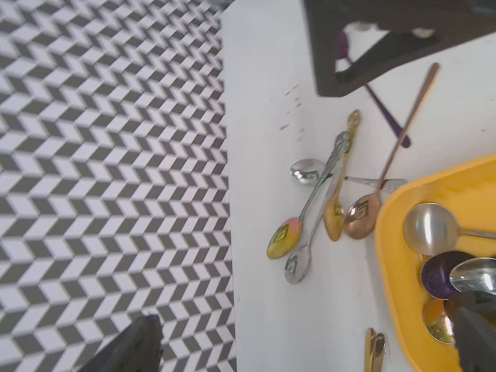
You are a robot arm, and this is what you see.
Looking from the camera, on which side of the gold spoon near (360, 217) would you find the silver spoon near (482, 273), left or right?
right

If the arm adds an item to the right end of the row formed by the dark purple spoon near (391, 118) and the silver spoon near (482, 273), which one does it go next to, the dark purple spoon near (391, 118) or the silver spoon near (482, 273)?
the silver spoon

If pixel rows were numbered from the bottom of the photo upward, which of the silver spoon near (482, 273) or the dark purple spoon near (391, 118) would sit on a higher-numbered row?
the dark purple spoon

